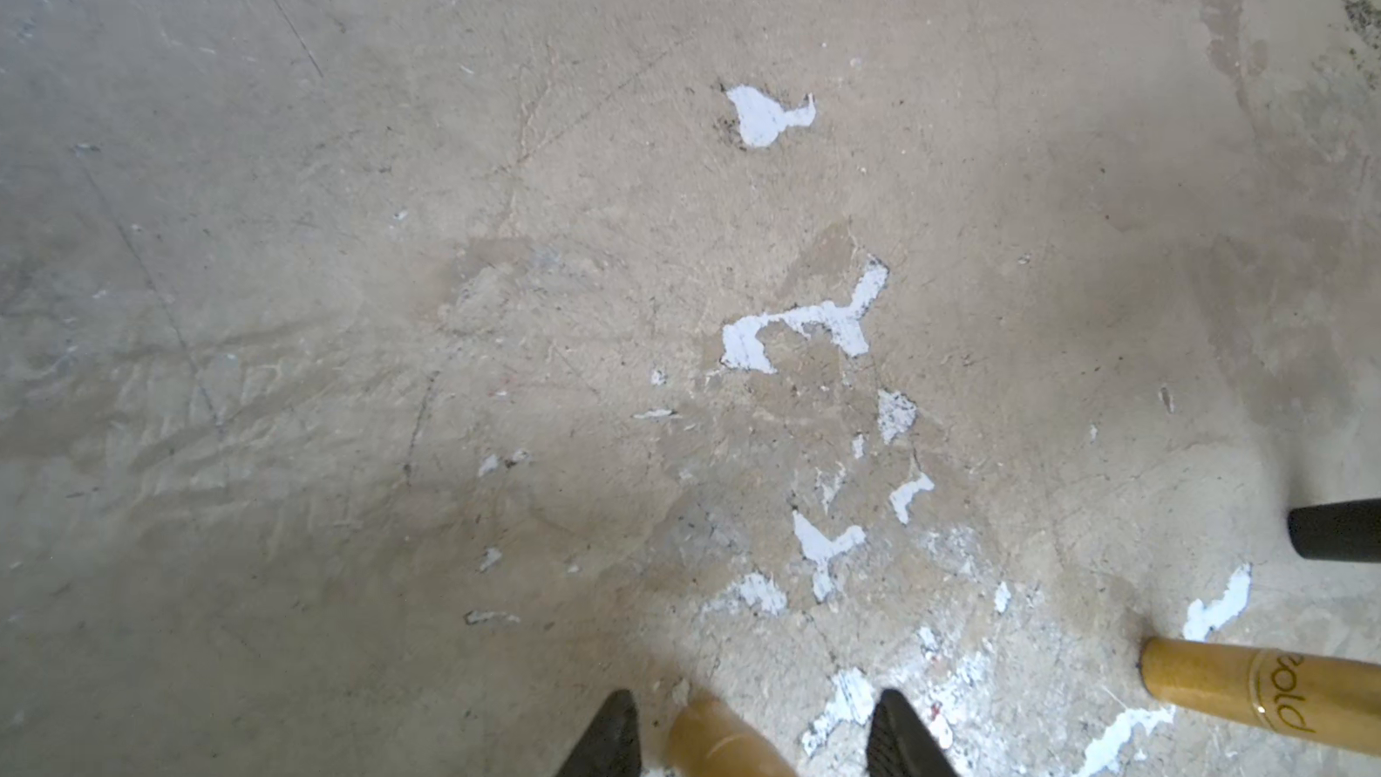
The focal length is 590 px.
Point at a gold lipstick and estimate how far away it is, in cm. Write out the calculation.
Pixel: (1375, 710)
Endpoints: (1318, 741), (1335, 658)
Size in the image = sqrt((1335 - 1318)**2 + (741 - 658)**2) = 85 px
Real size ~ 1.9 cm
Depth = focal length * real size / size in the image = 590 * 1.9 / 85 = 13.2 cm
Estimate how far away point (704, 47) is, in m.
0.188
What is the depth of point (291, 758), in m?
0.117
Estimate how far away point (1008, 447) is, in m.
0.187
